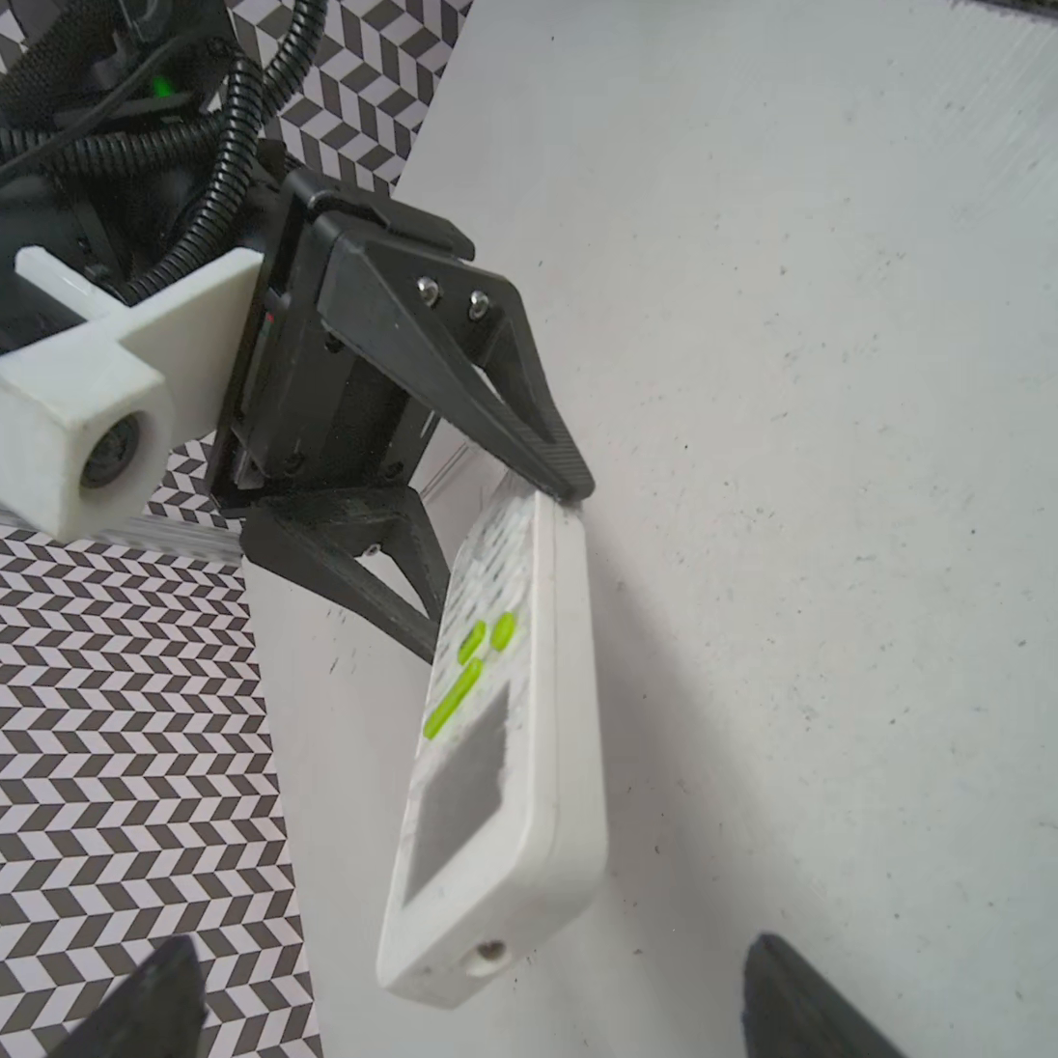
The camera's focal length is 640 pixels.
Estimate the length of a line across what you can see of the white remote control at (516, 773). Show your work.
Physical span ≈ 10.0 cm
Edge pixels: (476, 990), (565, 508)
Span in the image = √((565 - 476)² + (990 - 508)²) = 490 px
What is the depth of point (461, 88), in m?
0.55
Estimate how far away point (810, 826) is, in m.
0.25
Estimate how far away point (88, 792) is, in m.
0.60
